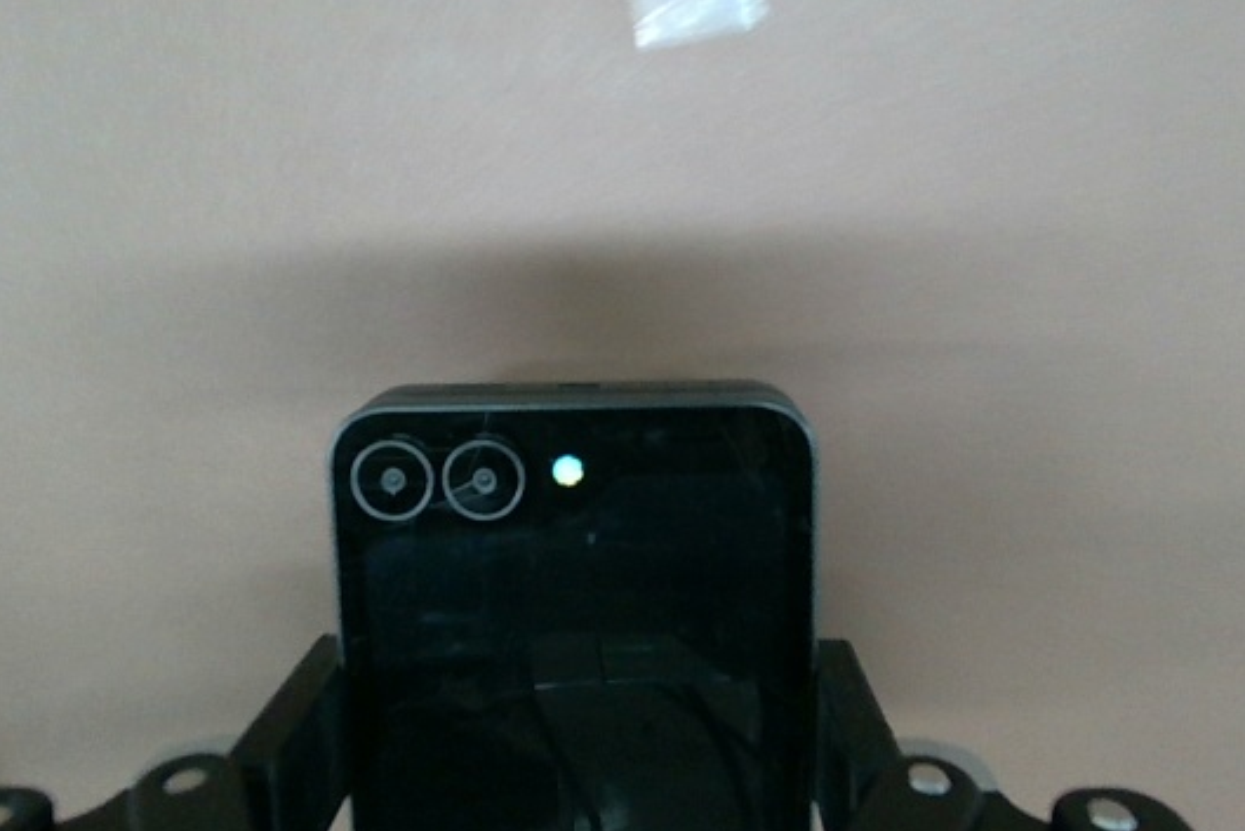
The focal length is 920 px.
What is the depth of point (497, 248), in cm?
19.0
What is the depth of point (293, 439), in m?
0.197
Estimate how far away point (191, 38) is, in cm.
18.2
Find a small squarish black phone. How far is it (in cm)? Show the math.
Position in the image: (577, 577)
Endpoints: (342, 632), (813, 632)
Apparent size = 813 - 342 = 471 px
Real size: about 7.3 cm
Distance from the camera = focal length * real size / apparent size = 920 * 7.3 / 471 = 14.3 cm
